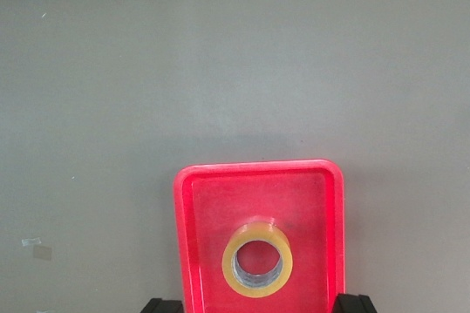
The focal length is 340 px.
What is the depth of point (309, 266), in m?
0.581
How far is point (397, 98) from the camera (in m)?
0.537
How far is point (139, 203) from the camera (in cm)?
55.5
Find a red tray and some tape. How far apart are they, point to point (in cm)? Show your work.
Red tray: at (295, 195), depth ~ 56.0 cm
Tape: at (255, 286), depth ~ 54.1 cm
Difference in the image plane ~ 15.9 cm
Depth difference = 56.0 - 54.1 = 1.9 cm
Total distance = sqrt(difference in the image plane**2 + depth difference**2) = sqrt(15.9**2 + 1.9**2) = 16.0 cm
